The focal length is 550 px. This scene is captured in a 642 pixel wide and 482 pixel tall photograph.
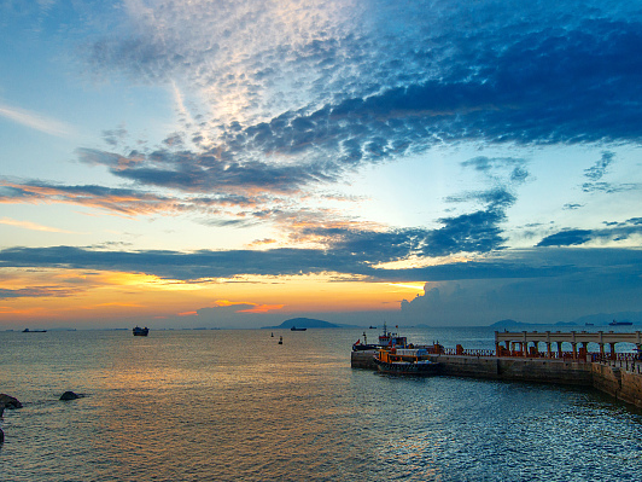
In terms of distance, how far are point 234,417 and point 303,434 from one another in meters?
11.5

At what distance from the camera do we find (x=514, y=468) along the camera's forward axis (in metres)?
32.6

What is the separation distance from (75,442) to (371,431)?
75.7ft

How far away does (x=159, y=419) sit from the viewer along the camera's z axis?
51471mm

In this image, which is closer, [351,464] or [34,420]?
[351,464]

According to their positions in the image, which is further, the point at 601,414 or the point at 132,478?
the point at 601,414

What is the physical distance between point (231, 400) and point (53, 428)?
2219 cm

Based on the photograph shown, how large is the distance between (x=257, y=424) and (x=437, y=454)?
18393 millimetres

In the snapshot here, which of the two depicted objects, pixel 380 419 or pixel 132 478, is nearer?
pixel 132 478

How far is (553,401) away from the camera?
193 feet

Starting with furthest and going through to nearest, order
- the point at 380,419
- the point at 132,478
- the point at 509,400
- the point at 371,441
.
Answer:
1. the point at 509,400
2. the point at 380,419
3. the point at 371,441
4. the point at 132,478

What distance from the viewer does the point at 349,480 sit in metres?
30.7

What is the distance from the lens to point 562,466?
3259 centimetres

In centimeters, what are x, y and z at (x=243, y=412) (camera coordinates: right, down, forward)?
(-802, 1791, 5590)

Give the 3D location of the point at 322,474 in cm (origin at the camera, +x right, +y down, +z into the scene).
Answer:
(9, 1386, 3196)

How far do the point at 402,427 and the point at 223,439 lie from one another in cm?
1512

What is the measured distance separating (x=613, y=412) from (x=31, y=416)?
56.1 metres

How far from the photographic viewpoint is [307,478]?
102 ft

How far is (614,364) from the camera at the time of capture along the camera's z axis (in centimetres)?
7006

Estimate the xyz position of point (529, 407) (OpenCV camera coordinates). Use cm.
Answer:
(2096, 1710, 5502)

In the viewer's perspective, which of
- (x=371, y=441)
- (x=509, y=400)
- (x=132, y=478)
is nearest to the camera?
(x=132, y=478)

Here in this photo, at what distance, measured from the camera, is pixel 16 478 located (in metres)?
31.6

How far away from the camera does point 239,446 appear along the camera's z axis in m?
39.8
